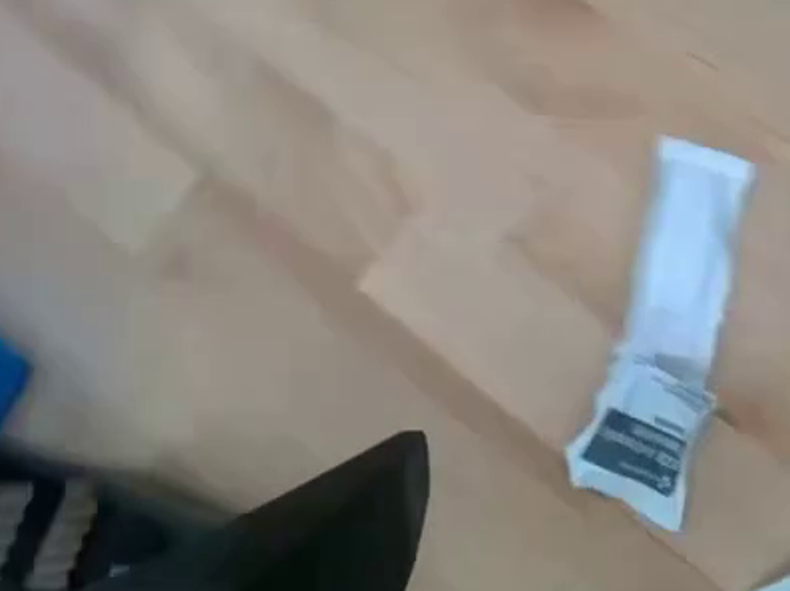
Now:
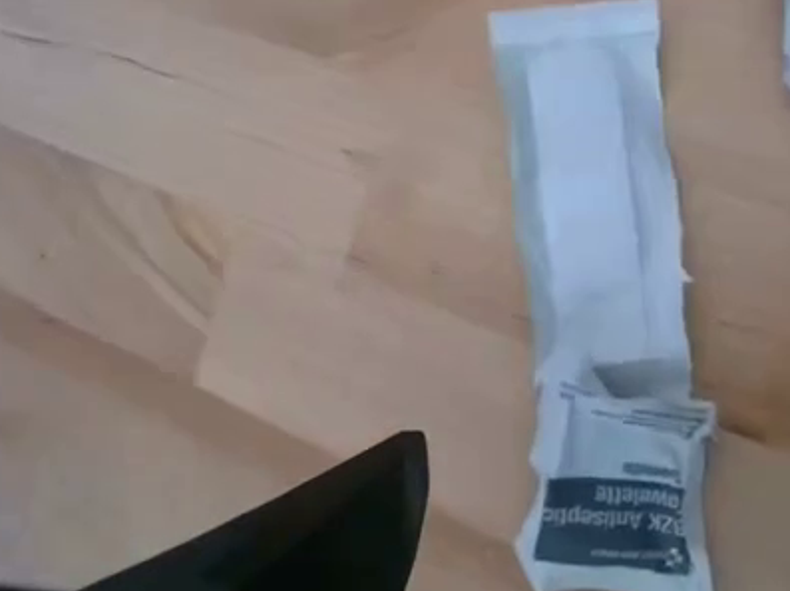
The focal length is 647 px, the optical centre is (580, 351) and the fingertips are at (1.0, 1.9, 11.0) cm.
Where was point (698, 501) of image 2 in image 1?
[690, 452]
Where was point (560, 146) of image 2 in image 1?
[674, 222]
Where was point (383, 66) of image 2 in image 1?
[570, 133]
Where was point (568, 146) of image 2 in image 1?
[678, 224]
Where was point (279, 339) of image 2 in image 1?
[436, 274]
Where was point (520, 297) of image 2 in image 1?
[621, 300]
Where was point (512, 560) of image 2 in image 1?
[560, 459]
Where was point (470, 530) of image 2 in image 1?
[533, 436]
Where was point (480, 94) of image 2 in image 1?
[631, 175]
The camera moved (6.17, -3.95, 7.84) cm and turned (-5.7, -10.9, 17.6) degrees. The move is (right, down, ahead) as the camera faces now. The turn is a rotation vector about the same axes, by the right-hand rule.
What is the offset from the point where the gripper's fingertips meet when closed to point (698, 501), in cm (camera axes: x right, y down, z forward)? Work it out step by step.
Same point in image 1: (690, 452)
Lens distortion: small
Corrected for the turn = (690, 452) rotated by (5.7, 10.9, -17.6) degrees = (836, 332)
Disparity in y = 332 − 501 = -169 px
Pixels from centre = 332 − 351 = -19 px
Depth = (focal length × move down − pixels from centre × move ahead) ÷ disparity = (647 × (-3.95) − (-19) × 7.84) ÷ (-169) = (-2555.65 − (-148.96)) ÷ (-169) = -2406.69 ÷ (-169) = 14.2 cm
Right of the camera = (x − centre x) × depth ÷ focal length = (698 − 580) × 14.2 ÷ 647 = 2.6 cm
Down from the camera = (y − centre y) × depth ÷ focal length = (501 − 351) × 14.2 ÷ 647 = 3.3 cm
Offset = (right, down, depth) − fingertips = (2.6, 3.3, 14.2) − (1.0, 1.9, 11.0) = (1.6, 1.4, 3.2) cm
Would closing now pinch that exact spot? no
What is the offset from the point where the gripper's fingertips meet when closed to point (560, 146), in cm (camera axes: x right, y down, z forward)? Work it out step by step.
Same point in image 1: (674, 222)
Lens distortion: small
Corrected for the turn = (674, 222) rotated by (5.7, 10.9, -17.6) degrees = (750, 104)
Disparity in x = 750 − 560 = 190 px
Pixels from centre = 750 − 580 = 170 px
Depth = (focal length × move right − pixels from centre × move ahead) ÷ disparity = (647 × 6.17 − 170 × 7.84) ÷ 190 = (3991.99 − 1332.8) ÷ 190 = 2659.19 ÷ 190 = 14.0 cm
Right of the camera = (x − centre x) × depth ÷ focal length = (560 − 580) × 14.0 ÷ 647 = -0.4 cm
Down from the camera = (y − centre y) × depth ÷ focal length = (146 − 351) × 14.0 ÷ 647 = -4.4 cm
Offset = (right, down, depth) − fingertips = (-0.4, -4.4, 14.0) − (1.0, 1.9, 11.0) = (-1.4, -6.3, 3.0) cm
Would closing now pinch that exact spot? no
